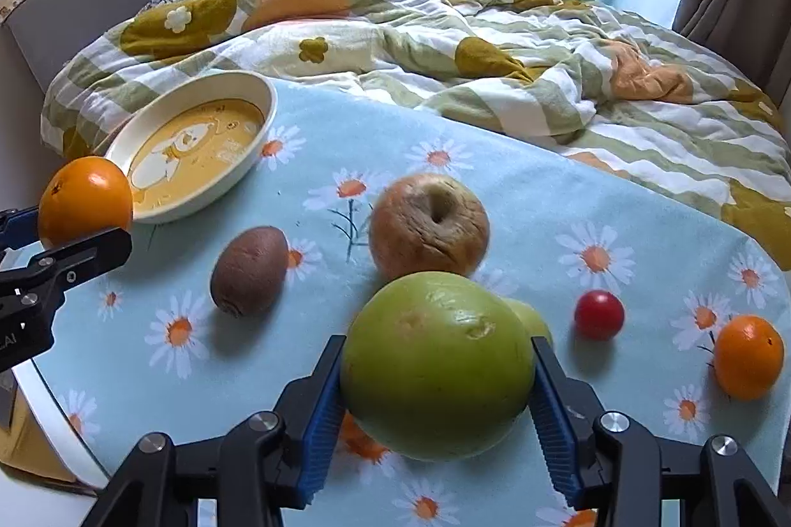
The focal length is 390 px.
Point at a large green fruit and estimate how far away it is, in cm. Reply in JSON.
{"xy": [436, 354], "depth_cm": 8.9}
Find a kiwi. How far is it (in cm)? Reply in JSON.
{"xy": [248, 274], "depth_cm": 21.7}
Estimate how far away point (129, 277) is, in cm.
25.0
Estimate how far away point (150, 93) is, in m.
0.66
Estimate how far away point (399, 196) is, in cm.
21.2
